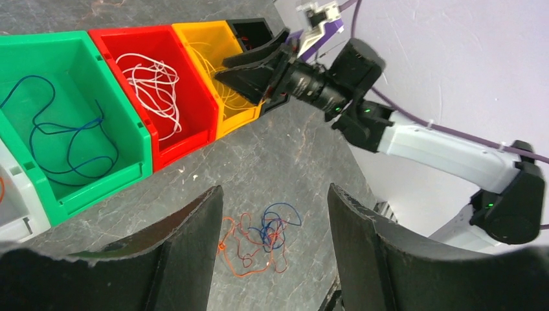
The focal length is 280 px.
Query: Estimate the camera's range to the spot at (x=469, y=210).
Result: 45.5 centimeters
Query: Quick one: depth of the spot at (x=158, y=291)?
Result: 6.9 centimeters
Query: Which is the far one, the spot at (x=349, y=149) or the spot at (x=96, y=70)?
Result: the spot at (x=349, y=149)
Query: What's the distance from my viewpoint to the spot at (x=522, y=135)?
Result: 64.7 centimeters
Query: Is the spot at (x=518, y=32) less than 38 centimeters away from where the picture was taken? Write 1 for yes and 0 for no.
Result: 0
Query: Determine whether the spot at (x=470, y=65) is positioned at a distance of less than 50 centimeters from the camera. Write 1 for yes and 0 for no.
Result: 0
